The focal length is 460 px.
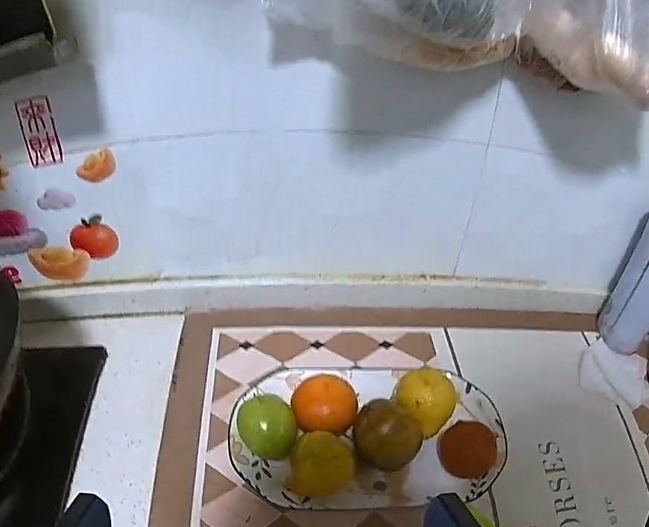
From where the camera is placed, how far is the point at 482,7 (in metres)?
0.284

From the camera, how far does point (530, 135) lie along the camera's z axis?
0.463m

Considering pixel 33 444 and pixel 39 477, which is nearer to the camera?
pixel 39 477

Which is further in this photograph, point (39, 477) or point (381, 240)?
point (381, 240)

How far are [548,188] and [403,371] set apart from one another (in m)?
0.286

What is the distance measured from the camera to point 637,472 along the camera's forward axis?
1.353 ft

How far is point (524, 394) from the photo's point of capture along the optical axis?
495 mm

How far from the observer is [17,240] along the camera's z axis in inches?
18.86

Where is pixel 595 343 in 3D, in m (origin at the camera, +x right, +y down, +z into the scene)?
(0.394, 0.090, 0.569)

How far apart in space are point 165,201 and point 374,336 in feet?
0.959

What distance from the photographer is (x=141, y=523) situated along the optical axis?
341 mm

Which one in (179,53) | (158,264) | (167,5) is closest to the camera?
(167,5)

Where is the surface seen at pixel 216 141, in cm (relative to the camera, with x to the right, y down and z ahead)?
(-10.5, -12.8, 44.8)

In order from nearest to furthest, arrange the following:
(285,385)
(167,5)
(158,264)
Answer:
(167,5)
(285,385)
(158,264)

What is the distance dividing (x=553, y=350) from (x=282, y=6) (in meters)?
0.516

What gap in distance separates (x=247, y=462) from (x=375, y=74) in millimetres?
389

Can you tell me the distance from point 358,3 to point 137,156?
0.881 ft

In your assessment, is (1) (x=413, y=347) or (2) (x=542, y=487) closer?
(2) (x=542, y=487)

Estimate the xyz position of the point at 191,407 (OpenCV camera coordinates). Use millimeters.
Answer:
(-141, 150, 450)

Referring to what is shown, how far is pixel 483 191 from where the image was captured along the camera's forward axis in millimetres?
508

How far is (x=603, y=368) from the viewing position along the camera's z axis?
0.521 meters

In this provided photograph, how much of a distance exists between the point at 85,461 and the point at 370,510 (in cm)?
29.3

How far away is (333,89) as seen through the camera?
42.6cm
